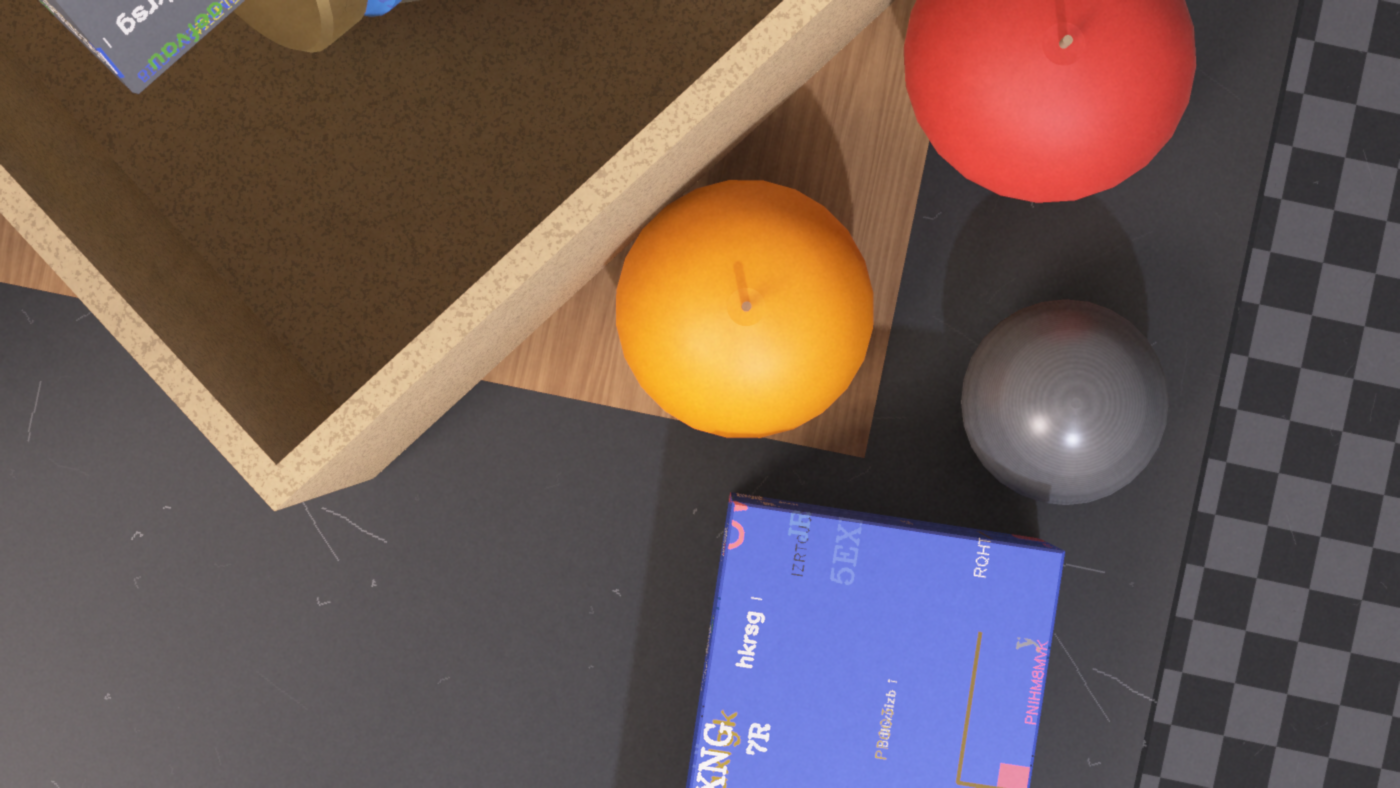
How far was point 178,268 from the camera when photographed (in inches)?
34.03

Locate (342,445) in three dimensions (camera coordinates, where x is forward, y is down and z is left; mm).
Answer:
(724, 11, 78)

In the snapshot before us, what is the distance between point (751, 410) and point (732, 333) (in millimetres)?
24

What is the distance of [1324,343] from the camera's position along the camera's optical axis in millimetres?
1599

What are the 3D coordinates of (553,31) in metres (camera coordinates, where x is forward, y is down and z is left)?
(0.941, -0.103, 0.041)

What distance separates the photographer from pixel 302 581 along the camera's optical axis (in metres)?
0.946

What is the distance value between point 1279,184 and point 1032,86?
29.57 inches

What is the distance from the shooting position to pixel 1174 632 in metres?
1.600

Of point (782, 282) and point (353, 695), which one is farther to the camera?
point (353, 695)

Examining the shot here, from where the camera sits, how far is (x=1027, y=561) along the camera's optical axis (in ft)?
2.888

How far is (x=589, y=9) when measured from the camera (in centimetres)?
94.1

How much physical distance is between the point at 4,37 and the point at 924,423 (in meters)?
0.283

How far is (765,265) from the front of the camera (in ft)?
2.888

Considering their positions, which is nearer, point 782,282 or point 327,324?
point 782,282

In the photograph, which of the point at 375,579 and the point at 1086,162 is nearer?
the point at 1086,162

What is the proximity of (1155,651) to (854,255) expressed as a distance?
14.9 centimetres

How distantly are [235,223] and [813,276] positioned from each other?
17.2 centimetres

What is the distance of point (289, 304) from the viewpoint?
941 mm

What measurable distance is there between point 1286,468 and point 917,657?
754 millimetres

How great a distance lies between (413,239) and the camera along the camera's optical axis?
37.05 inches

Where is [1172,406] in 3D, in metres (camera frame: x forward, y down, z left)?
(0.946, 0.004, -0.134)
